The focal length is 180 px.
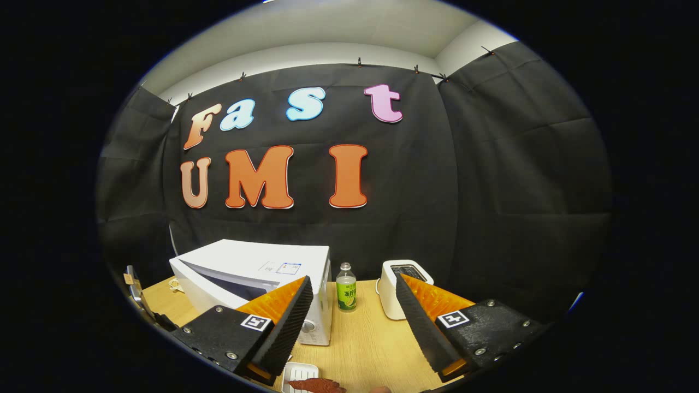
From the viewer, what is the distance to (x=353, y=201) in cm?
70.7

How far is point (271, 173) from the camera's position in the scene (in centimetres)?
68.2

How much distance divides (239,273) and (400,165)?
71.6 cm

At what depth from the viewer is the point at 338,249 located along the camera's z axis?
703 millimetres

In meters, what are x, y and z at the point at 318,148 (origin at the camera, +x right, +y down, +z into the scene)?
(-0.135, -0.246, 0.696)

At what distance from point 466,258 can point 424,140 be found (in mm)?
672

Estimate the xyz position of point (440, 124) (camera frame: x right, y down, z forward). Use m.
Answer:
(0.470, -0.452, 0.745)

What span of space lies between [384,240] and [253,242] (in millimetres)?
583

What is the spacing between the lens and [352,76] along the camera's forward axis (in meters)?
0.708

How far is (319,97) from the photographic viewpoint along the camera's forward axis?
2.278 ft

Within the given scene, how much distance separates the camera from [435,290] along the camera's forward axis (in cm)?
10.3

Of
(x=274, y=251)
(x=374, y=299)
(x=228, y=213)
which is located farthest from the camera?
(x=228, y=213)

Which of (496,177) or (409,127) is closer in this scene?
(496,177)

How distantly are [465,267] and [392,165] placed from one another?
65.6 cm

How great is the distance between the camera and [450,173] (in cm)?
74.0

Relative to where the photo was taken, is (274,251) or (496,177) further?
(496,177)

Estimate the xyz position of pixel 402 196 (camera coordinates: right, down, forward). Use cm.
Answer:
(22.2, -1.8, 72.4)

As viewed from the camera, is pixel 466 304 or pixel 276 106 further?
pixel 276 106

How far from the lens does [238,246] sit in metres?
0.451

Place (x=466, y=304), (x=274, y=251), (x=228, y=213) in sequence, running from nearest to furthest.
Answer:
(x=466, y=304), (x=274, y=251), (x=228, y=213)

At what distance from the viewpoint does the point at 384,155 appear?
71.8cm

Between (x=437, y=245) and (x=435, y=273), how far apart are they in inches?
6.69

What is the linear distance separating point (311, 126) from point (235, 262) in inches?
25.87
